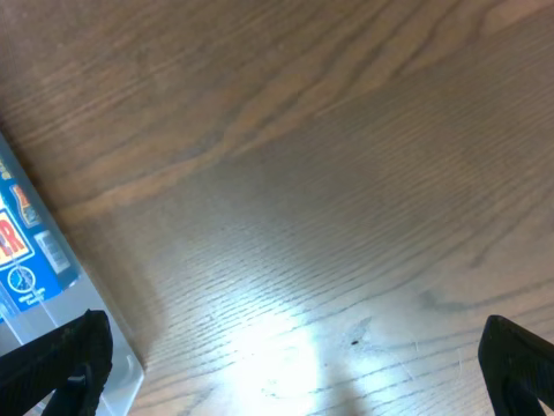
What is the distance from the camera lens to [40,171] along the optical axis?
315 millimetres

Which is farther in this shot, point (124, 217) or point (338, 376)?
point (338, 376)

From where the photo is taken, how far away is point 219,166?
31.2 centimetres

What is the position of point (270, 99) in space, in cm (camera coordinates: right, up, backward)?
(-0.5, 8.6, -30.0)

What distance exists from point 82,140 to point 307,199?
0.621 feet

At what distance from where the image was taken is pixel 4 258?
11.35 inches

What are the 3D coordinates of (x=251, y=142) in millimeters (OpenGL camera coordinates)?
(-21, 53, -307)

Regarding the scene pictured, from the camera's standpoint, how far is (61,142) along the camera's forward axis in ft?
1.02

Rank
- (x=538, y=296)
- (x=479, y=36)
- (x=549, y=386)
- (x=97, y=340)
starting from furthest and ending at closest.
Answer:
1. (x=538, y=296)
2. (x=479, y=36)
3. (x=97, y=340)
4. (x=549, y=386)

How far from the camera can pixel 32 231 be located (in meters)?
0.29

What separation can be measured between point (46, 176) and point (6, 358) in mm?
288

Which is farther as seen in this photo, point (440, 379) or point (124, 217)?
point (440, 379)

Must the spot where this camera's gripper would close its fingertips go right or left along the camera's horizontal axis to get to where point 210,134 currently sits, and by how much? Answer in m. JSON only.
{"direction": "left", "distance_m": 0.058}

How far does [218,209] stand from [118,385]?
190 mm

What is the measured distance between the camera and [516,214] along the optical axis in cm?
31.6

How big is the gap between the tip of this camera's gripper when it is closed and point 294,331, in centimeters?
25.8

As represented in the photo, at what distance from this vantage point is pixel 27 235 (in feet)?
0.96

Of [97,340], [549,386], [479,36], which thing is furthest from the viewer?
[479,36]

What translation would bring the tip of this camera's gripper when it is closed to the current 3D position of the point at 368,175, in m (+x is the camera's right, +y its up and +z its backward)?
(0.073, 0.062, -0.216)

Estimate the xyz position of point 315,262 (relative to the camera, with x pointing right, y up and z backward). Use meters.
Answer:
(0.034, -0.048, -0.327)

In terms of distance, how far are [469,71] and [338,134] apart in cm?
11.6

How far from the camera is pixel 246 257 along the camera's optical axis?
32.7cm

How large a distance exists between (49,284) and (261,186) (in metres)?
0.18

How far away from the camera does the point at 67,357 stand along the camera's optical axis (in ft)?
0.26

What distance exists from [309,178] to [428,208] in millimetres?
106

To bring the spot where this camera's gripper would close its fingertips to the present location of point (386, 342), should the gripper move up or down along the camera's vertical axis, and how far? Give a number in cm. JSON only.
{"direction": "down", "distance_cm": 9.0}

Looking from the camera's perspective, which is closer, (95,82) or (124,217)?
(95,82)
